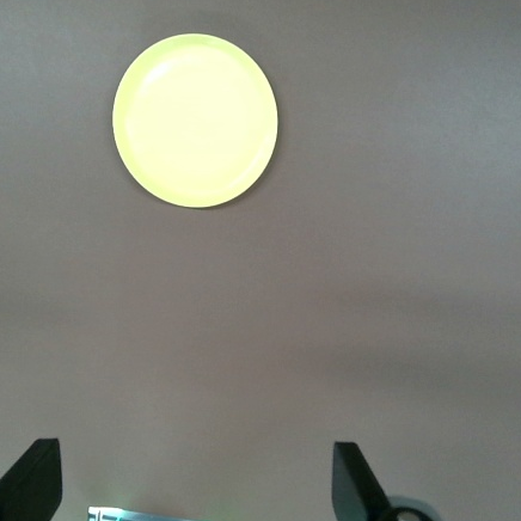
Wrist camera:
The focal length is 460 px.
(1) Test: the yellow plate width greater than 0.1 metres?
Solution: yes
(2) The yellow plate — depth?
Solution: Depth: 0.526 metres.
